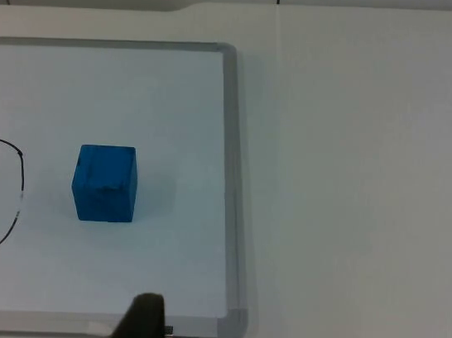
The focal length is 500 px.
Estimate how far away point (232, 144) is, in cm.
52.8
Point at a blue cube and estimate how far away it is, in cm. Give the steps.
Position in the image: (105, 178)
Opposite edges: (102, 220), (106, 146)
Size in pixels = √((106 - 102)² + (220 - 146)²) = 74 px
Actual size ≈ 6.8 cm
Depth = focal length × actual size / size in pixels = 500 × 6.8 / 74 = 45.9 cm
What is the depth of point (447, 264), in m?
0.442
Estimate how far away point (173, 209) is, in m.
0.473
